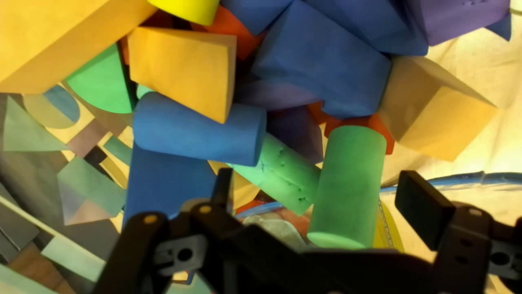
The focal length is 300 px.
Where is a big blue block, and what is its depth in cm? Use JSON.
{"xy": [376, 19], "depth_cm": 17.1}
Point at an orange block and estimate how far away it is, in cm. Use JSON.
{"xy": [227, 25], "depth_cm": 19.8}
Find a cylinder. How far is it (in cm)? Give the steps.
Position in the image: (341, 229)
Opposite edges: (318, 183), (379, 192)
Span in the image = sqrt((379 - 318)**2 + (192 - 183)**2) = 62 px
Real span ~ 3.6 cm
Depth = focal length * real span / span in the image = 300 * 3.6 / 62 = 17.4 cm
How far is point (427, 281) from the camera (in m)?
0.07
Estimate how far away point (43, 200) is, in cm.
18.4
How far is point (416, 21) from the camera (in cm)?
16.3
